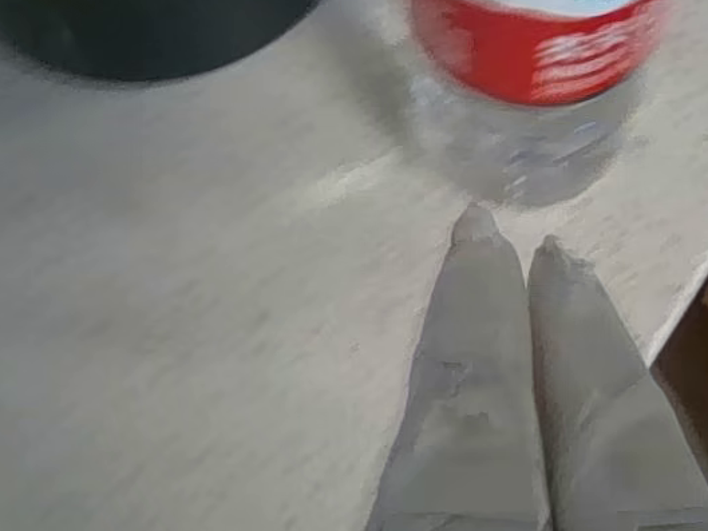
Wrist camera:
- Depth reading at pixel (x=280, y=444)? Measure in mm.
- Approximately 223 mm.
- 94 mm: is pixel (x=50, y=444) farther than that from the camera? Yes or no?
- Yes.
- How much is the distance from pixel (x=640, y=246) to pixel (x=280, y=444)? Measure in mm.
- Approximately 113 mm.
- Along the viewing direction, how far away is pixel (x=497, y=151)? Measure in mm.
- Approximately 211 mm.
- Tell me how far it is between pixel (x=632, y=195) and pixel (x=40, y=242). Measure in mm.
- Approximately 167 mm.
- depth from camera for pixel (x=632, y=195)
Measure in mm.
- Approximately 242 mm.
